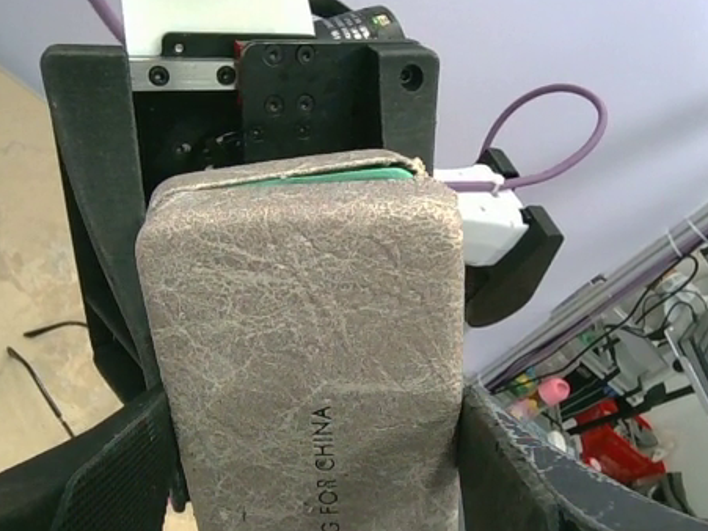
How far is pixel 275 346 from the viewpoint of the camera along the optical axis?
12.4 cm

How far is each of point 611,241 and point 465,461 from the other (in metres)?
0.880

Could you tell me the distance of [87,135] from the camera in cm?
16.2

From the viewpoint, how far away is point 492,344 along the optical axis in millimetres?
1058

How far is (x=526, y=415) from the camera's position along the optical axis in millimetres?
1069

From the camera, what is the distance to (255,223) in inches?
4.53

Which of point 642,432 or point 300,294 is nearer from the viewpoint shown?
point 300,294

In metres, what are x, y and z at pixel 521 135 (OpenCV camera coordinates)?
(0.233, -0.179, 0.854)

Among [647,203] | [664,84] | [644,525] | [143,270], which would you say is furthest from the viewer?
[647,203]

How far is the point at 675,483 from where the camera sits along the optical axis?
256.4 centimetres

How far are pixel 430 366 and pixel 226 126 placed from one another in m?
0.117

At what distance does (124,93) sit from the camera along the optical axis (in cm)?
15.9

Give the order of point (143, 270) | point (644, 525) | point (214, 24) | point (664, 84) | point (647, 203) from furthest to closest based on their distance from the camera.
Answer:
1. point (647, 203)
2. point (664, 84)
3. point (214, 24)
4. point (143, 270)
5. point (644, 525)

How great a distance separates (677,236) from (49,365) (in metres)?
0.838

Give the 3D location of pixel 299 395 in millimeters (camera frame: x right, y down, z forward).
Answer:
(-12, 28, 129)

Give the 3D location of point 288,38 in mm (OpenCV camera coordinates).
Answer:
(-21, -71, 195)

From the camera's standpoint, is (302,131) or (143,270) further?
(302,131)

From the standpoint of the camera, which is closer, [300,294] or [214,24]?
[300,294]

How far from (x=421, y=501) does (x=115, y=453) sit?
74 millimetres

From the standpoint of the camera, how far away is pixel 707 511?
2735 mm

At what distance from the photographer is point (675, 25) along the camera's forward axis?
75.1cm

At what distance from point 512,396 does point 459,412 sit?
3.257ft

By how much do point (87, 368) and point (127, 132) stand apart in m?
0.532
